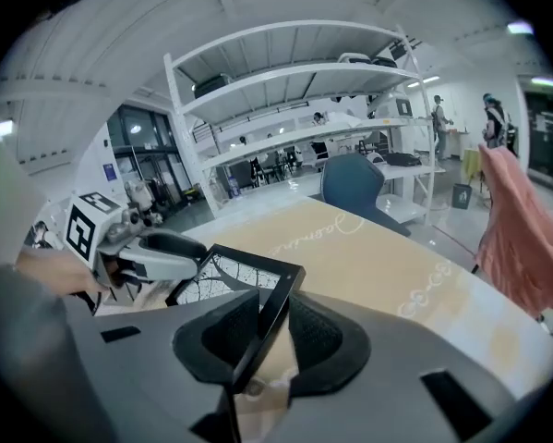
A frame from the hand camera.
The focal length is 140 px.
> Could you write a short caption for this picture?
Two grippers meet at a black-framed object over a light-coloured table in a busy workspace.
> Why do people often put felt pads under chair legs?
Felt pads help prevent scratches on the floor and make the chair quieter to move.
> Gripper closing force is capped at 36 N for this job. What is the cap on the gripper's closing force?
The closing force is capped at 36 N.
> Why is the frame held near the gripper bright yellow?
It isn't yellow; the frame is black.
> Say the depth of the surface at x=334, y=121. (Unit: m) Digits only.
0.80
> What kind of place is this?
It looks like a large indoor workspace with white metal shelving, tables and chairs.
